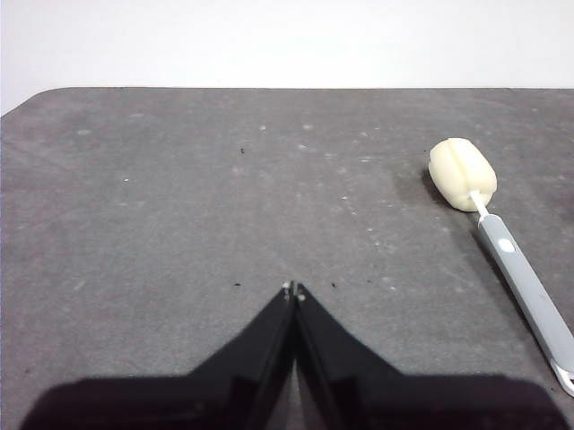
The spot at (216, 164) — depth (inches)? 18.4 in
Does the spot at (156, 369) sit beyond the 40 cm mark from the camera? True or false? false
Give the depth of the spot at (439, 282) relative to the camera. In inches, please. 12.3 in
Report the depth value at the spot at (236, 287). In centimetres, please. 30.1 cm
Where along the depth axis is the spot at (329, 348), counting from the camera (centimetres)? 8.9 cm
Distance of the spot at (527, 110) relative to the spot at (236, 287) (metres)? 0.588 m
